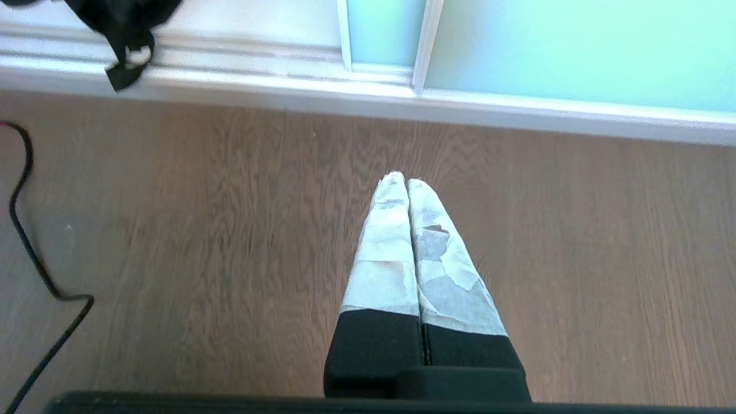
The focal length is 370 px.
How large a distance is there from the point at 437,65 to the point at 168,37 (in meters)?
0.517

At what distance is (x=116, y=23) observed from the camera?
0.657 metres

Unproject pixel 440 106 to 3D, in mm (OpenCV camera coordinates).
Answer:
(132, -196, 702)

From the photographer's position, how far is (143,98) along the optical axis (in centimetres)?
75.4

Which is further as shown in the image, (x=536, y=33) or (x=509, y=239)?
(x=509, y=239)

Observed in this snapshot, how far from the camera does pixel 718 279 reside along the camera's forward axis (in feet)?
2.257

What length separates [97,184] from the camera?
2.330 ft

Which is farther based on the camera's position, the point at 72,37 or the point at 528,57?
the point at 72,37

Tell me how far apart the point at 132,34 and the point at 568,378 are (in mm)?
998

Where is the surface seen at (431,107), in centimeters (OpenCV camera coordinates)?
(11.7, -19.5, 71.0)

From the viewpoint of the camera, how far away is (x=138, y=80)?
27.39 inches

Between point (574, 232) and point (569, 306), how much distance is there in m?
0.141

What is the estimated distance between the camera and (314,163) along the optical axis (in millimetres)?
727

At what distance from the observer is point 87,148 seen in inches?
28.66

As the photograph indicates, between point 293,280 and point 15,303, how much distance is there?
1.628ft

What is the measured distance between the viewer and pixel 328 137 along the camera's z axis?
741 millimetres

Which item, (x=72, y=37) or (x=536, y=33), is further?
(x=72, y=37)

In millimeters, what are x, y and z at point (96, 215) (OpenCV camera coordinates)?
(-521, 11, 695)

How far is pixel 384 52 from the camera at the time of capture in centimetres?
64.0

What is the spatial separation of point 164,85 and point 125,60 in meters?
0.075

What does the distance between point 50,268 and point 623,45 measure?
1016 mm
